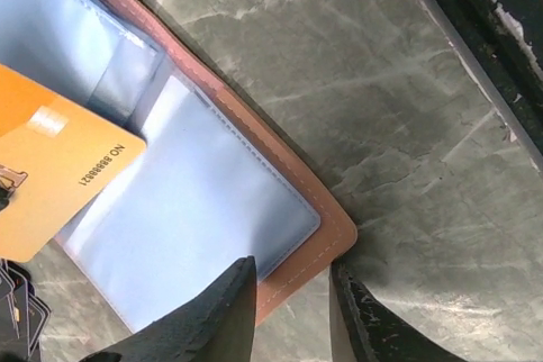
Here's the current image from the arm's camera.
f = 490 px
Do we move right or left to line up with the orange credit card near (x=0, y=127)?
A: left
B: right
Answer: A: left
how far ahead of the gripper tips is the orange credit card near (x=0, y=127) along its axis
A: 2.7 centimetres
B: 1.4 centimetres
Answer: A: 2.7 centimetres
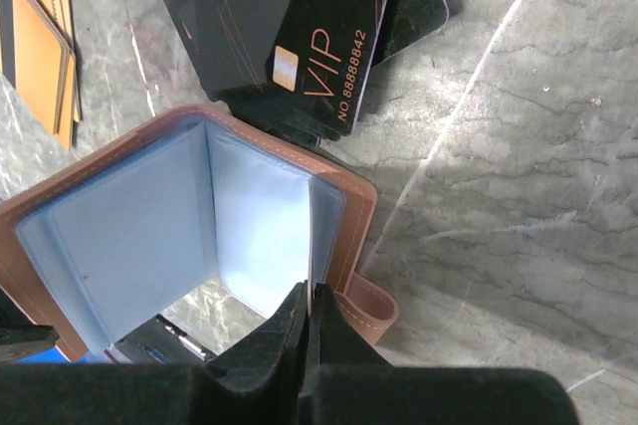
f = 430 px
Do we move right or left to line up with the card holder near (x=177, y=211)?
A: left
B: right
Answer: A: left
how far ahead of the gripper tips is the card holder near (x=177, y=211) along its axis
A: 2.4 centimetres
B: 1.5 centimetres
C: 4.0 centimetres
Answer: C: 4.0 centimetres
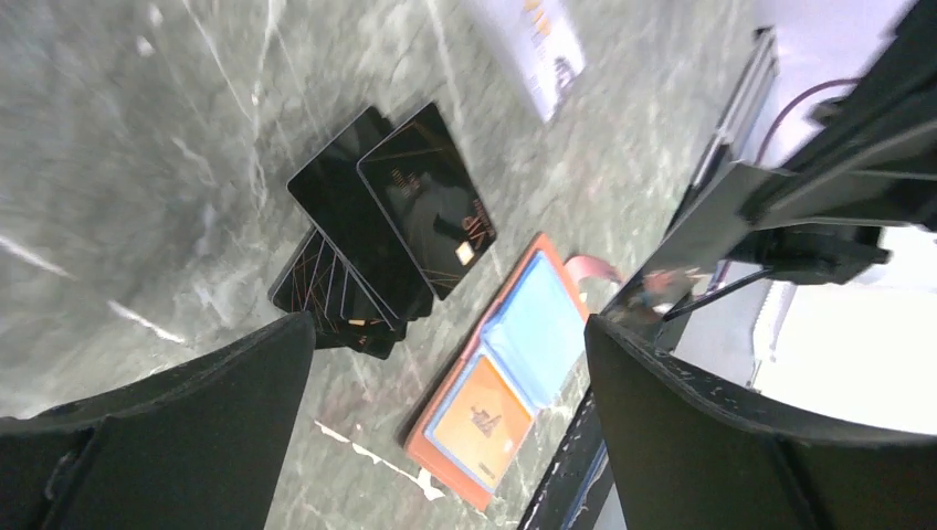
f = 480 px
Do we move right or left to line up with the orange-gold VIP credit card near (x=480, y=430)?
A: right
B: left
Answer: A: right
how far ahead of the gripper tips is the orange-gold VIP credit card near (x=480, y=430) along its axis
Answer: 2.6 centimetres
